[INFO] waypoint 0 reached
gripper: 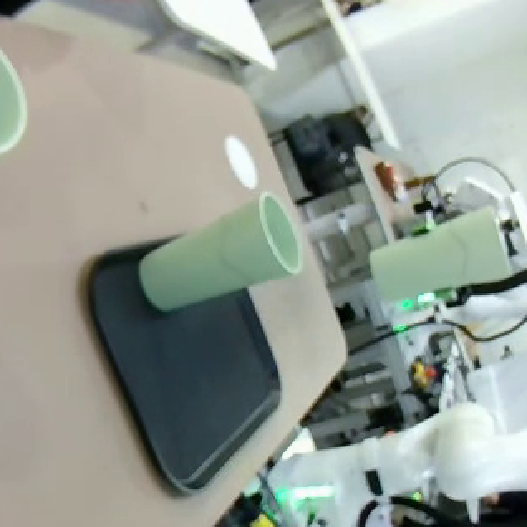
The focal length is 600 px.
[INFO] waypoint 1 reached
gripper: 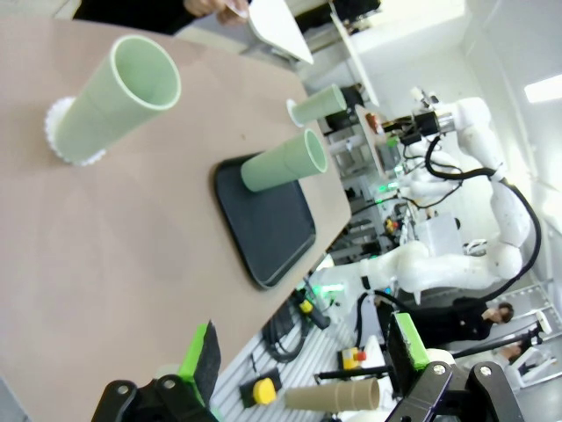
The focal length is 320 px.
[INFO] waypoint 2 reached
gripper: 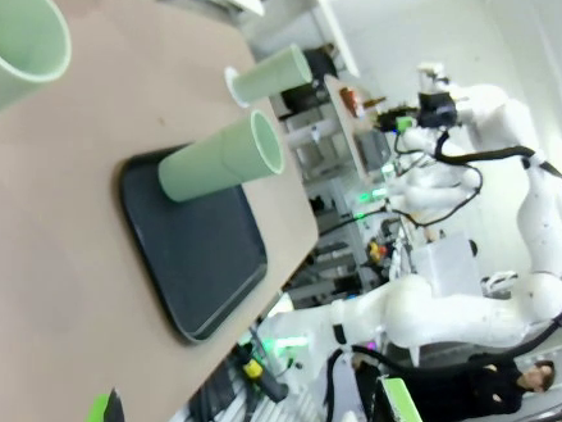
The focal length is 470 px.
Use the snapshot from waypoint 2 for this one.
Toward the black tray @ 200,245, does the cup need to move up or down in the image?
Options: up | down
down
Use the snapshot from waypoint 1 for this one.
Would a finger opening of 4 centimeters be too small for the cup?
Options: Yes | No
Yes
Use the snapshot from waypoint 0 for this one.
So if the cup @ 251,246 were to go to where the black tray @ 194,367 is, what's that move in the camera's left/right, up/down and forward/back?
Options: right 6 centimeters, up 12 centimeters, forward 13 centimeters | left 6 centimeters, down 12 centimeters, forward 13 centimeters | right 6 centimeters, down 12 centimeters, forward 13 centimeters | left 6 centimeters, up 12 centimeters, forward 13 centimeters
left 6 centimeters, down 12 centimeters, forward 13 centimeters
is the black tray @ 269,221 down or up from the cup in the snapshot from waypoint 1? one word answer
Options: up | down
down
